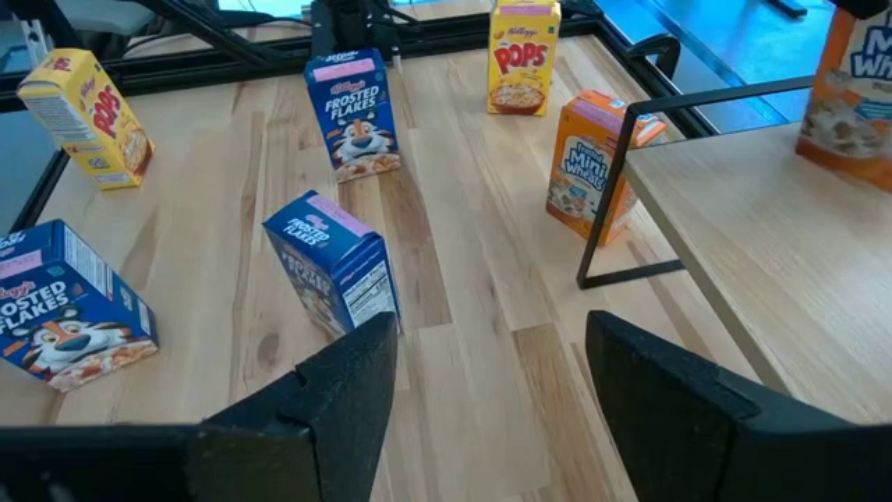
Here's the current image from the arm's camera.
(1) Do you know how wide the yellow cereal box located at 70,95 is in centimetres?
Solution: 8.0
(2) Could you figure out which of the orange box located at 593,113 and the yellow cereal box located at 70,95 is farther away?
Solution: yellow cereal box
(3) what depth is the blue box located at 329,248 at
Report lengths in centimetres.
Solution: 27.6
